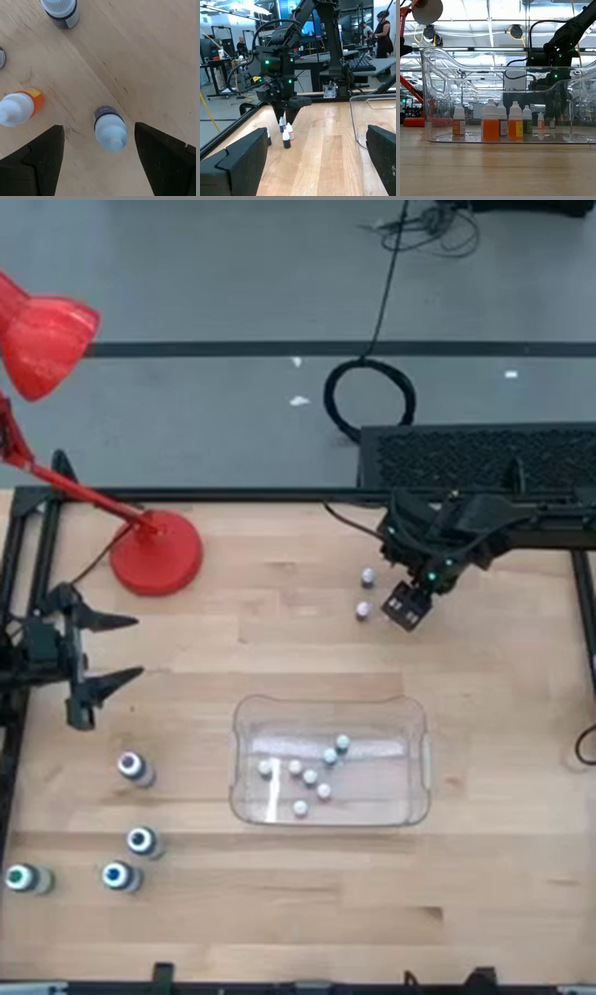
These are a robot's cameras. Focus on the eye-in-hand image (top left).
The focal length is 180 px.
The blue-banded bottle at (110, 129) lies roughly 2 cm from the fingertips.
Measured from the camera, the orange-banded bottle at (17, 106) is 9 cm away.
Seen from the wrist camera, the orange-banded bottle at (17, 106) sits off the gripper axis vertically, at 2 cm up.
